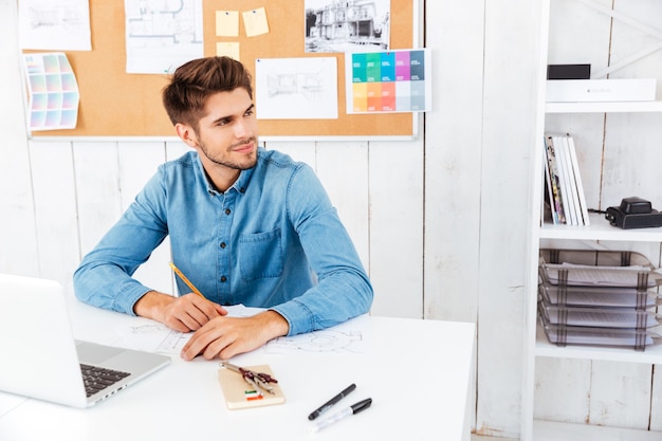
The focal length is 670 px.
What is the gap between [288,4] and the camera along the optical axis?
7.62 feet

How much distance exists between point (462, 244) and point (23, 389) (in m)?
1.59

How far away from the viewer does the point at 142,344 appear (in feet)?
4.38

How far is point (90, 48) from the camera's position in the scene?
2.52 m

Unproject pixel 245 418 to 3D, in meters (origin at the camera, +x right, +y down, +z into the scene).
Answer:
(-0.13, 0.30, 1.01)

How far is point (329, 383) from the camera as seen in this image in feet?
3.71

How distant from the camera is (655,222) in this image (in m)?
1.98

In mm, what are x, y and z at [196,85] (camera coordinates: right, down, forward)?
(-358, -360, 1775)

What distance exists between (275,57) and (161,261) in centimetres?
91

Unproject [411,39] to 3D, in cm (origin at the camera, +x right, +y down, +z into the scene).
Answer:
(27, -61, 224)

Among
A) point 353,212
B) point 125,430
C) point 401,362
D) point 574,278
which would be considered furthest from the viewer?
point 353,212

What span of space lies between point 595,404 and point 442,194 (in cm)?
91

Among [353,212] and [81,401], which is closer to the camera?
[81,401]

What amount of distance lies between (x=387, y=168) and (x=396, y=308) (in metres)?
0.51

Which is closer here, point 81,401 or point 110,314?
point 81,401

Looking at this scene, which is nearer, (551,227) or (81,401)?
(81,401)

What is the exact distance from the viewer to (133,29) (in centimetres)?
247

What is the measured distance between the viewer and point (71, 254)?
2713mm

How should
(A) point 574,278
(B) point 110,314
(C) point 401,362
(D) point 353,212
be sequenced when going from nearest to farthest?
(C) point 401,362, (B) point 110,314, (A) point 574,278, (D) point 353,212

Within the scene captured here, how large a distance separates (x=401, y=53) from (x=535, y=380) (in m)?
1.24

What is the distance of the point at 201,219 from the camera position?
178 centimetres

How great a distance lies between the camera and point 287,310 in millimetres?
1367

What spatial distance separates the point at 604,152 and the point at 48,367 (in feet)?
5.98
